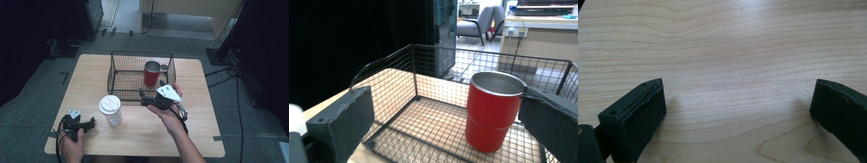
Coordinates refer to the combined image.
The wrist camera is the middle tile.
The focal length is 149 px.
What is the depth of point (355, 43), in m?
1.186
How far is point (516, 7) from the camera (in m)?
1.539
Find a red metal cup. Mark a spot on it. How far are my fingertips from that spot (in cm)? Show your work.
Where the fingertips would meet: pixel (445, 90), depth ~ 11.2 cm
Red metal cup: pixel (493, 112), depth ~ 21.2 cm
Ahead = object depth - fingertip depth = 21.2 - 11.2 = 10.0 cm
Right of the fingertips ~ 7.8 cm
Down from the fingertips ~ 3.8 cm
Straight-line distance = sqrt(ahead**2 + right**2 + down**2) = sqrt(10.0**2 + 7.8**2 + 3.8**2) = 13.2 cm
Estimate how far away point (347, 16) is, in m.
1.093
